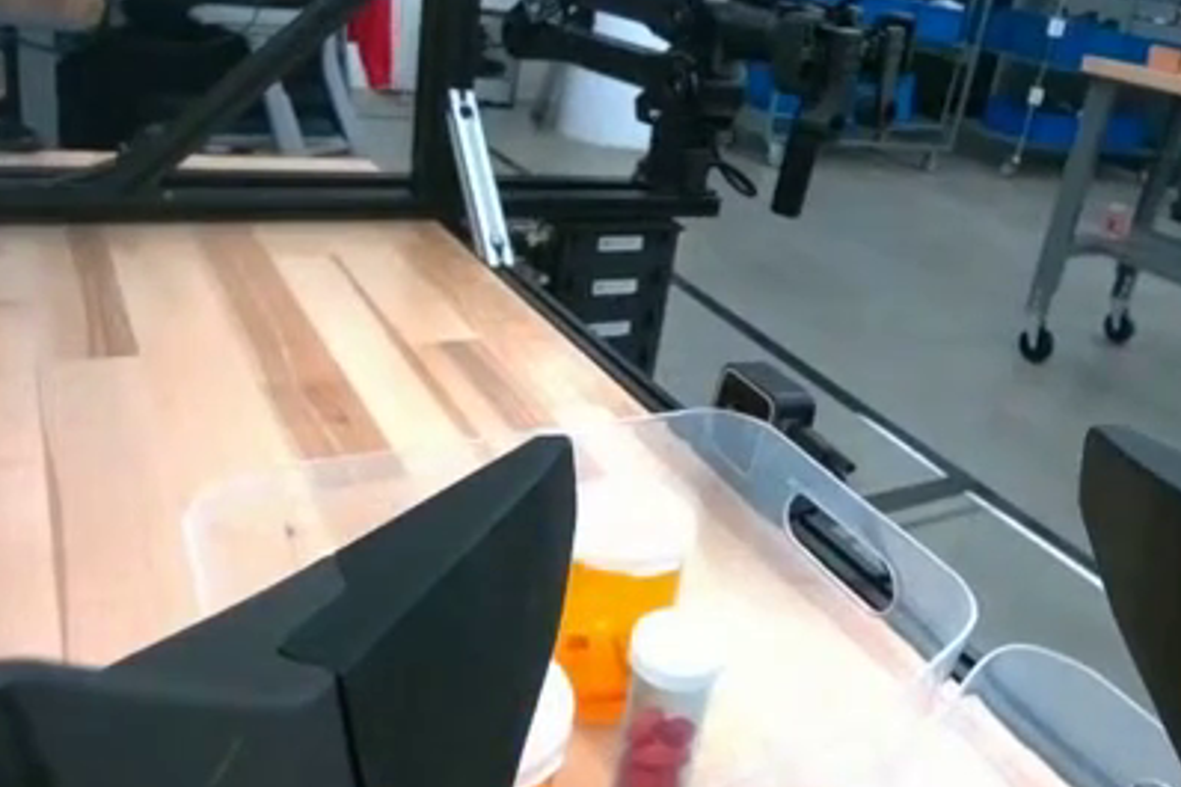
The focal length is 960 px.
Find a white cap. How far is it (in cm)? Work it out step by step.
Position in the image: (678, 663)
Opposite edges: (630, 651), (719, 651)
Apparent span = 719 − 630 = 89 px
Real span ≈ 2.7 cm
Distance from the camera = focal length × real span ÷ apparent span = 960 × 2.7 ÷ 89 = 29.1 cm
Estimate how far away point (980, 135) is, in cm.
569.4
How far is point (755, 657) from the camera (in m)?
0.361
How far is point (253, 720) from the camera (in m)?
0.051
